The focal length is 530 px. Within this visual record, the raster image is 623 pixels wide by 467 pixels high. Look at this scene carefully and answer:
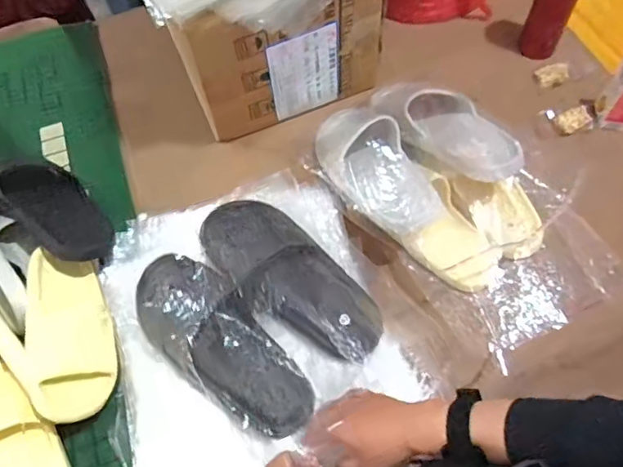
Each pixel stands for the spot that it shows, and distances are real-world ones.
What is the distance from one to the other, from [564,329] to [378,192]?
0.295 m

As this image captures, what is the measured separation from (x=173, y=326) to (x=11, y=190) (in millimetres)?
302

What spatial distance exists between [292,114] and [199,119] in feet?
0.500

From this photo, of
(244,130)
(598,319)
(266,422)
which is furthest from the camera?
(244,130)

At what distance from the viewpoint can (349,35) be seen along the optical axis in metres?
0.758

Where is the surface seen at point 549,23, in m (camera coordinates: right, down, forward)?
(0.376, -0.332, 0.839)

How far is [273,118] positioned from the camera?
82.9 centimetres

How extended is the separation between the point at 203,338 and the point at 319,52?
42.8 centimetres

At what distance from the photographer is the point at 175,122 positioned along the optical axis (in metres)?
0.868

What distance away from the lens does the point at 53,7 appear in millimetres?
1290

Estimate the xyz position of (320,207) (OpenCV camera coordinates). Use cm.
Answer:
(1.3, -3.6, 73.5)

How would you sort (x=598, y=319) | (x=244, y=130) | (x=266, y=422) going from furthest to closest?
1. (x=244, y=130)
2. (x=598, y=319)
3. (x=266, y=422)

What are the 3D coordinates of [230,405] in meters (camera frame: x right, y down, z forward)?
(-0.092, 0.196, 0.606)

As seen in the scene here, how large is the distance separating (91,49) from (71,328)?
523 mm

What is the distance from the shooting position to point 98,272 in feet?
2.313

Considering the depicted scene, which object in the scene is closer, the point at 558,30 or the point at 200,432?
the point at 200,432

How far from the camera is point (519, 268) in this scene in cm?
71.0

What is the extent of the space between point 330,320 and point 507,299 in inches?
9.48

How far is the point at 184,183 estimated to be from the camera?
81.3cm

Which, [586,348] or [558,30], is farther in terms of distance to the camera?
[558,30]

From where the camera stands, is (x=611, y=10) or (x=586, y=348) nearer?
(x=586, y=348)

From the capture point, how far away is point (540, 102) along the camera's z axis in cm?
89.4

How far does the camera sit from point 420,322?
65.3cm
